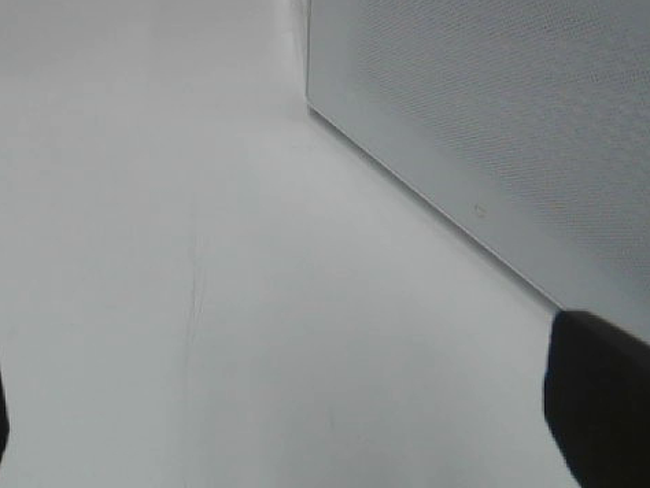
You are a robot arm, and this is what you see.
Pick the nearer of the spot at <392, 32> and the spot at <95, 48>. The spot at <392, 32>
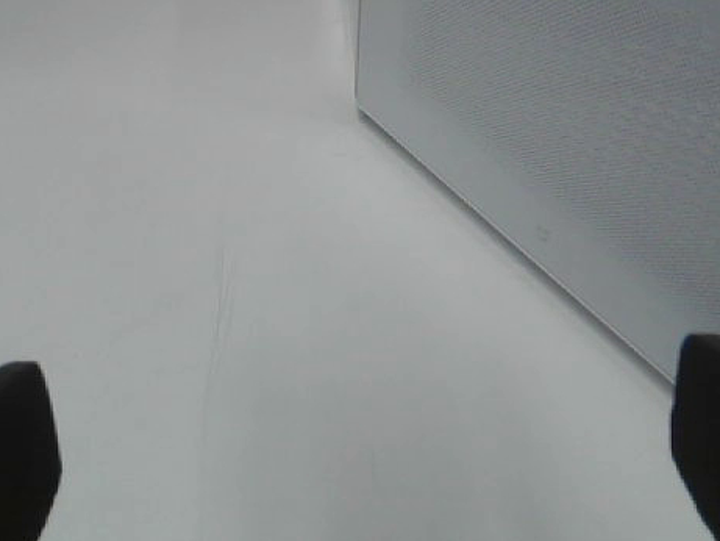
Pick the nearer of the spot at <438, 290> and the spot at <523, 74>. The spot at <523, 74>
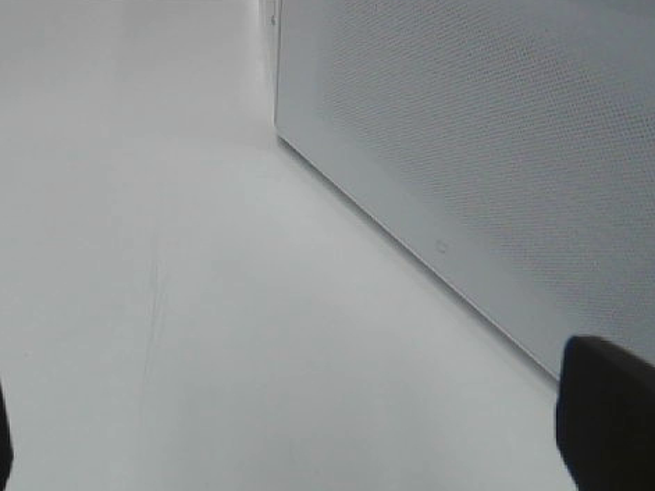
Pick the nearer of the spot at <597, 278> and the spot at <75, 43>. The spot at <597, 278>
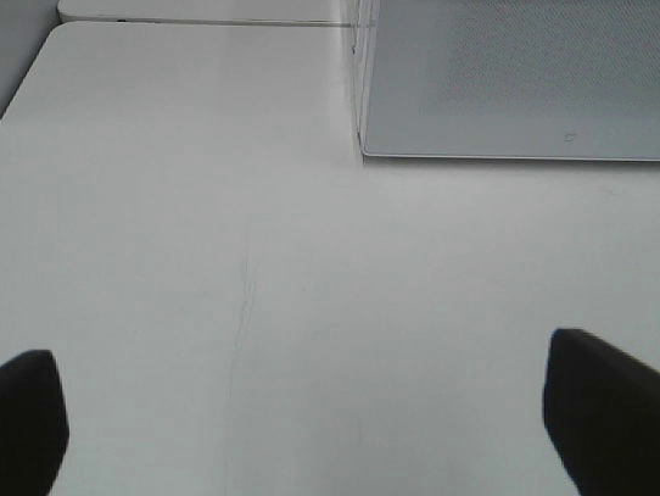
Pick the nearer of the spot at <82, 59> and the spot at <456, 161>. The spot at <456, 161>
